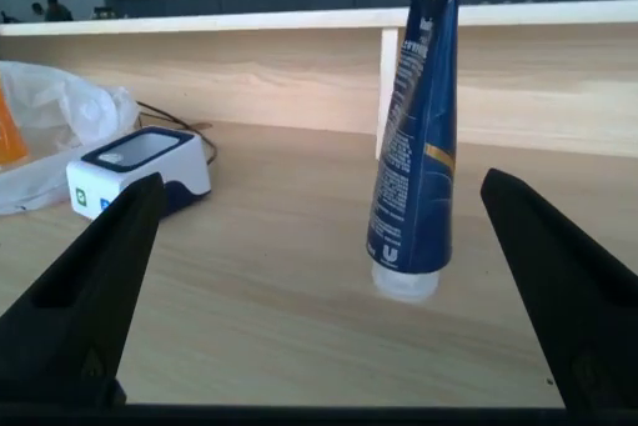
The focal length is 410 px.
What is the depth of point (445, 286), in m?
0.28
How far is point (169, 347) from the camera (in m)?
0.26
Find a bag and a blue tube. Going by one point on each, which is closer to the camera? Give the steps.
Bag: at (71, 114), depth ≈ 59.9 cm
Blue tube: at (413, 190), depth ≈ 22.9 cm
Depths: 22.9 < 59.9
Closer to the camera: blue tube
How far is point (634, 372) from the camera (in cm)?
6.9
